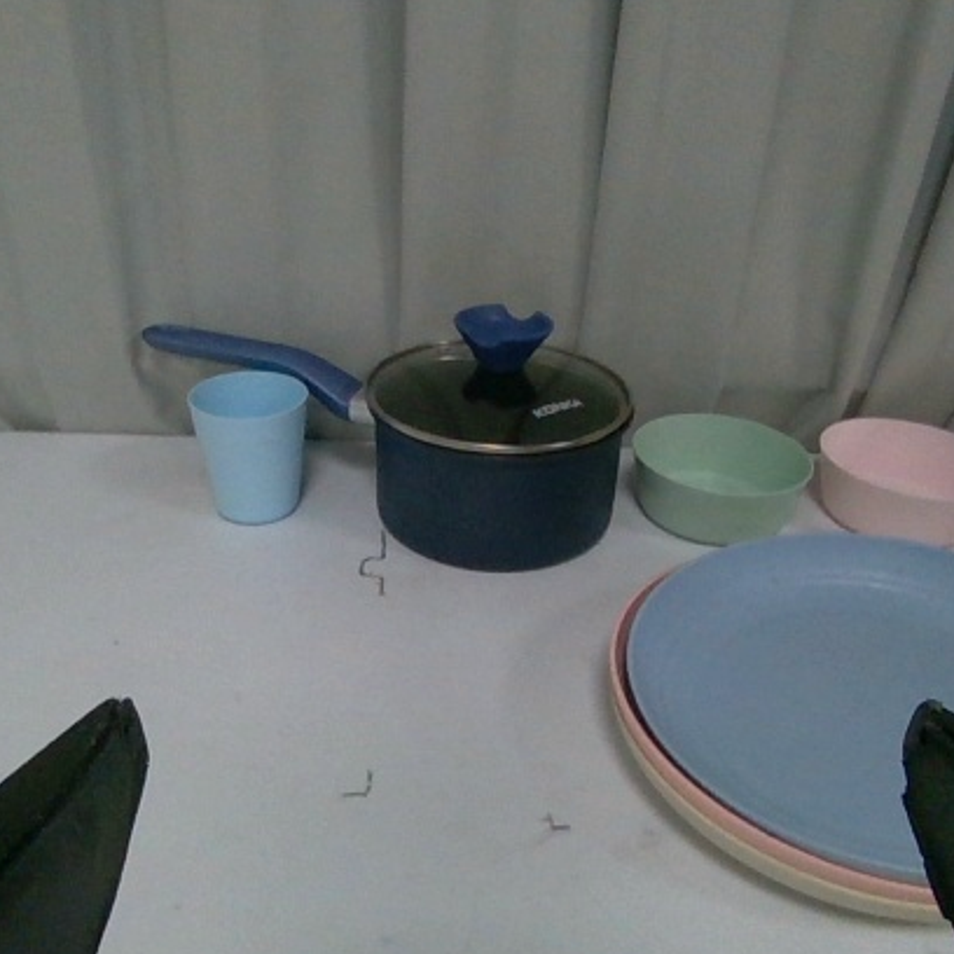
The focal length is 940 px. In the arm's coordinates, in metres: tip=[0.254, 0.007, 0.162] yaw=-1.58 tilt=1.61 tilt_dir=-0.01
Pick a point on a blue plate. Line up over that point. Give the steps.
Blue plate: at (786, 655)
Spot straight below the gripper: below the image
Error right in the image: about 0.196 m
Error up in the image: about 0.326 m
Image right, in the arm's axes = (cos(yaw), sin(yaw)) = (cos(-1.58), sin(-1.58)) = (-0.009, -1.000)
Image up, in the arm's axes = (-sin(yaw), cos(yaw)) = (1.000, -0.009)
Move = error right * image right + error up * image up = 0.196 * (-0.009, -1.000) + 0.326 * (1.000, -0.009) = (0.324, -0.199) m
Target = tip + move = (0.254, 0.007) + (0.324, -0.199) = (0.578, -0.192) m
Length of the move = sqrt(0.324^2 + (-0.199)^2) = 0.380 m
Already lined up (within 0.02 m)? 0.380 >= 0.02, so no
